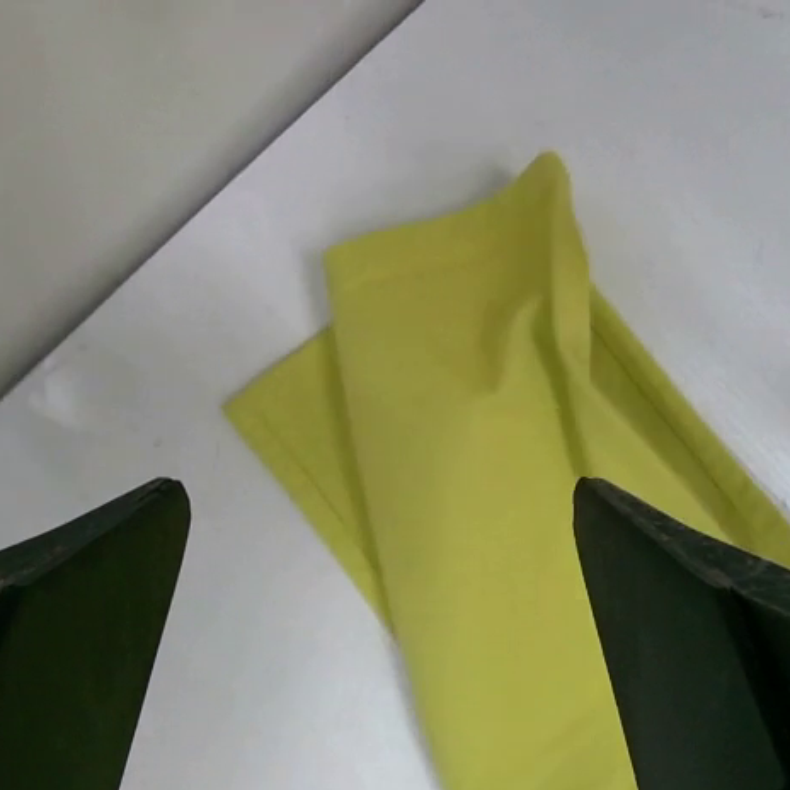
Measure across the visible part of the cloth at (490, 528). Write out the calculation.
Real size ≈ 18.4 cm
Edge pixels: (368, 598), (693, 413)
Apparent size = √((693 - 368)² + (598 - 413)²) = 374 px
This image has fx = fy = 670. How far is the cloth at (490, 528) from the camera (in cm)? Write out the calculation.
Distance = focal length × real size / apparent size = 670 × 18.4 / 374 = 33.0 cm
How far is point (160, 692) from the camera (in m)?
0.346
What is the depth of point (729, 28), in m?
0.318
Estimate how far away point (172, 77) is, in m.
0.268
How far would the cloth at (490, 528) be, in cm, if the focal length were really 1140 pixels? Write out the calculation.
Distance = focal length × real size / apparent size = 1140 × 18.4 / 374 = 56.1 cm
